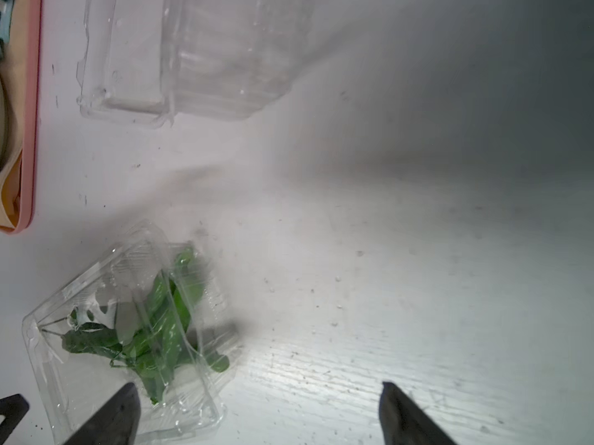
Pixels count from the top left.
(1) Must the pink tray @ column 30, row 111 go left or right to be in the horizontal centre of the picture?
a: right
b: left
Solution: a
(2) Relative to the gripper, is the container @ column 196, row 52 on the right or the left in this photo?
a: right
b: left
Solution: b
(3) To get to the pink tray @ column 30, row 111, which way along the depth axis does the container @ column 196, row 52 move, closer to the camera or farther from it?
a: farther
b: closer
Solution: a
